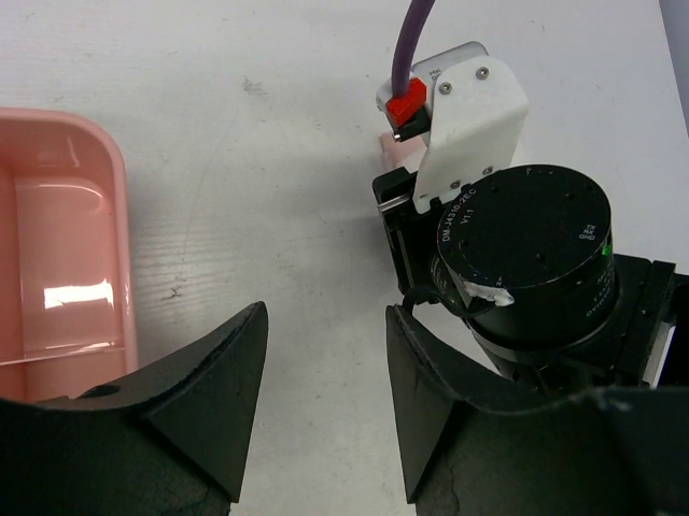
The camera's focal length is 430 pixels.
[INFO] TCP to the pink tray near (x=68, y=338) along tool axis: 4.5 centimetres
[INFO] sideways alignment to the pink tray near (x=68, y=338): left by 16.6 centimetres
